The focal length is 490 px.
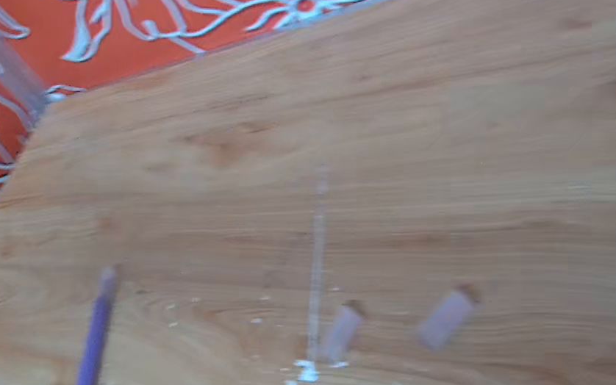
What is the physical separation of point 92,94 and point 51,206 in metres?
0.216

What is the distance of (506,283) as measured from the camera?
344 mm

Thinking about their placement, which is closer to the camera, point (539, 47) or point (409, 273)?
point (409, 273)

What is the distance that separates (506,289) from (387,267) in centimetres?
7.0

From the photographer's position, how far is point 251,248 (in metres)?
0.430

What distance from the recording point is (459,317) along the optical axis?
0.340 metres

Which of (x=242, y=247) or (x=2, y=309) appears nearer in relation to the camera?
(x=242, y=247)

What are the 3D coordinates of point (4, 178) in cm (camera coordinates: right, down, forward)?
(-51.6, -2.4, 74.4)

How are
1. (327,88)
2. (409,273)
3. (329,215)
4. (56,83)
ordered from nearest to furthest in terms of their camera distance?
(409,273)
(329,215)
(327,88)
(56,83)

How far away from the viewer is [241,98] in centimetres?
55.8

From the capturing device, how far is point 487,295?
1.128 ft

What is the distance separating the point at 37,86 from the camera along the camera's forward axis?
779 mm

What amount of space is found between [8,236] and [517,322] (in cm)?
59.0

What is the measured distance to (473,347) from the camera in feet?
1.079

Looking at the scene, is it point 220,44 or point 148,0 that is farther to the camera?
point 220,44

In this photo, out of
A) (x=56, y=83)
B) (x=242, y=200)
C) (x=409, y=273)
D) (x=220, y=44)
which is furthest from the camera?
(x=56, y=83)

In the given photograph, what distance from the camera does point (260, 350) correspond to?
37.2cm

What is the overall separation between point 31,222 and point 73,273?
153 mm

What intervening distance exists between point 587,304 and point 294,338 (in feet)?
0.543

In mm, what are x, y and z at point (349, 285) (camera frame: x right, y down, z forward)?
(24, 63, 377)

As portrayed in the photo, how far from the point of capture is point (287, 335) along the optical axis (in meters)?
0.371

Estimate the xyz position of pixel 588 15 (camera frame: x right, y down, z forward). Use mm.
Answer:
(189, -119, 441)

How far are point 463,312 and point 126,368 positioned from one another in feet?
0.862
